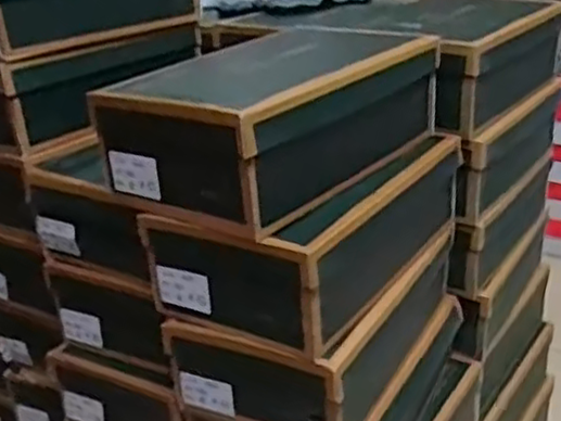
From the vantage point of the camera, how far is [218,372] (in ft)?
2.404

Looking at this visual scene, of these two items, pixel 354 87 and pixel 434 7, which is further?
pixel 434 7

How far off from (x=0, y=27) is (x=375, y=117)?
40.7 centimetres

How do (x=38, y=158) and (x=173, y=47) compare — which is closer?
(x=38, y=158)

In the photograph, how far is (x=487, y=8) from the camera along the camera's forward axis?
1013 mm

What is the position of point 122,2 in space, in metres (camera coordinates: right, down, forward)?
(-0.198, -0.260, 0.932)

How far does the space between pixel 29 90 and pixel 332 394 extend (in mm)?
488

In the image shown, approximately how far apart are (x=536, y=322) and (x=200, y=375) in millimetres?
684

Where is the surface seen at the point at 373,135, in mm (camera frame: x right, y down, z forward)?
(93, -75, 742)

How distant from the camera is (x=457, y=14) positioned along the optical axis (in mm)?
983

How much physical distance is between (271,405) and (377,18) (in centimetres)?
54.3

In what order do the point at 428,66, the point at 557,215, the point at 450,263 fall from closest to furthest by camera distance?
the point at 428,66 → the point at 450,263 → the point at 557,215

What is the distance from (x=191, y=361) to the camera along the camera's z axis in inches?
28.79

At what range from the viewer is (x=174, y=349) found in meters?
0.730

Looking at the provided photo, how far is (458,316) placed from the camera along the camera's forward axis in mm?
932

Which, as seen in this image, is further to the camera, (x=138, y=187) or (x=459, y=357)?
(x=459, y=357)

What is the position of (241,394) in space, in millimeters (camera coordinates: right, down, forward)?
(-38, 180, 727)

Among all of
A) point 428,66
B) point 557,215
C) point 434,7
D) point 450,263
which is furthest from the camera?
point 557,215

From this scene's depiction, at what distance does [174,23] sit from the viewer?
3.294 feet

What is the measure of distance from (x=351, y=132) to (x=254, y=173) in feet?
0.470

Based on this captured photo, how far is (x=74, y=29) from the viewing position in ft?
2.898

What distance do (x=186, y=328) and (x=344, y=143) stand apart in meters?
0.235

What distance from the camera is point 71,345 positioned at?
2.939ft
